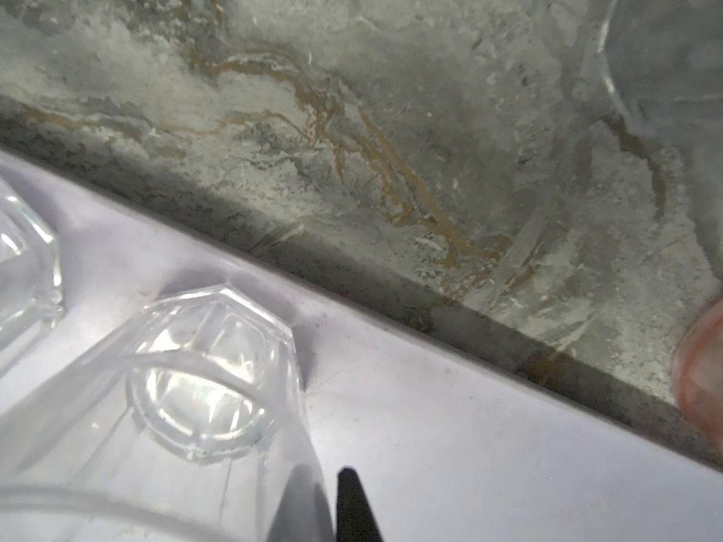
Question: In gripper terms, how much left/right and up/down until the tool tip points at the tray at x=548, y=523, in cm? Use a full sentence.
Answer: The planar move that aligns the end effector with the tray at x=548, y=523 is 9.0 cm to the right and 7.4 cm down.

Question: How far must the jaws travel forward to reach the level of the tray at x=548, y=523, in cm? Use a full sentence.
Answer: The fingertips would come level with the tray at x=548, y=523 after a forward move of 4.2 cm.

